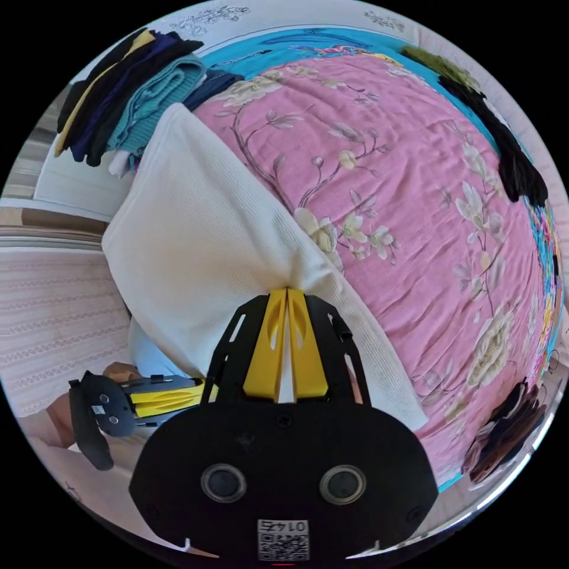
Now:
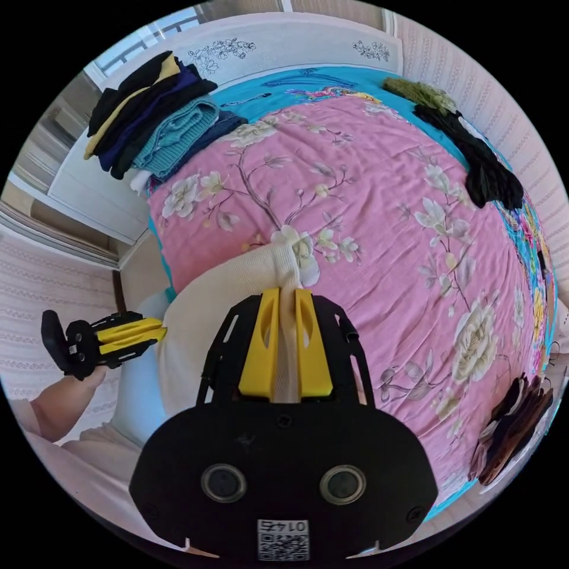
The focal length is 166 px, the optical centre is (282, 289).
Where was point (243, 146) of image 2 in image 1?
[239, 104]
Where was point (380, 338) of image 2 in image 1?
[406, 347]
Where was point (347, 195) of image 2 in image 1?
[380, 169]
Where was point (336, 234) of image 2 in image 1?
[367, 222]
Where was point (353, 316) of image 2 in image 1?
[381, 324]
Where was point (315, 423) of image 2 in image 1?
on the gripper
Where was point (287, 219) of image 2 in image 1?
[302, 198]
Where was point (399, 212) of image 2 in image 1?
[440, 197]
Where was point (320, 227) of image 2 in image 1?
[347, 211]
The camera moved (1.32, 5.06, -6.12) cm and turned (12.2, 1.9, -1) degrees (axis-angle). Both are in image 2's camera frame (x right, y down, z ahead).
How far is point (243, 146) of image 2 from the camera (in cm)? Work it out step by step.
Match in image 1: (239, 104)
Lens distortion: too large to triangulate
Depth by eye ≈ 33.2 cm
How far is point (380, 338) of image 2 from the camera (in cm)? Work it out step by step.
Match in image 1: (406, 347)
Lens distortion: too large to triangulate
Depth by eye ≈ 24.2 cm
